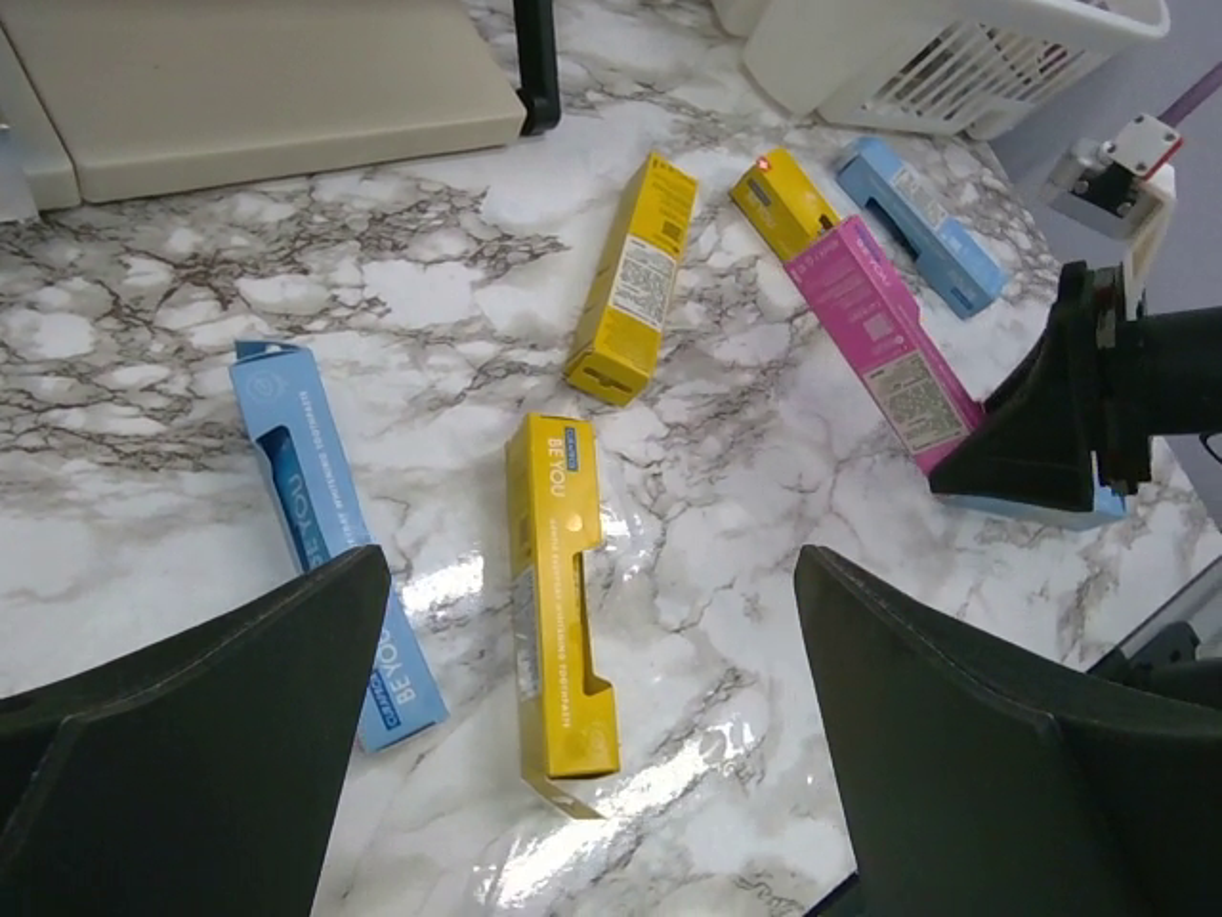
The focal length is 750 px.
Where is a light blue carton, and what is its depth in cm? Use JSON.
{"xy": [961, 272], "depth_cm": 59.0}
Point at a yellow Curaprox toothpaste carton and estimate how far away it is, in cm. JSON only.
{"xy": [613, 362], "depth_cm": 38.9}
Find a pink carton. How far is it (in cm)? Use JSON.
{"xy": [846, 277], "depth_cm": 38.9}
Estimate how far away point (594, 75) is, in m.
0.519
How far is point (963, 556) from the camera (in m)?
0.507
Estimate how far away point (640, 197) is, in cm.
43.9
